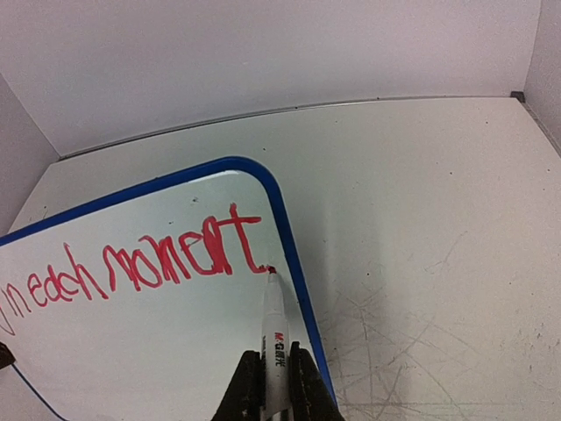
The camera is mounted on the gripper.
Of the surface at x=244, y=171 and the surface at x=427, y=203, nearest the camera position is the surface at x=244, y=171.
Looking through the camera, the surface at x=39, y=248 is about 14.8 centimeters away.
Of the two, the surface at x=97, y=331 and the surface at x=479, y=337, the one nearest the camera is the surface at x=97, y=331.
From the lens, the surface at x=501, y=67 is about 39.9 centimeters away.
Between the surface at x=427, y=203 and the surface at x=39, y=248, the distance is 37.1 centimeters.
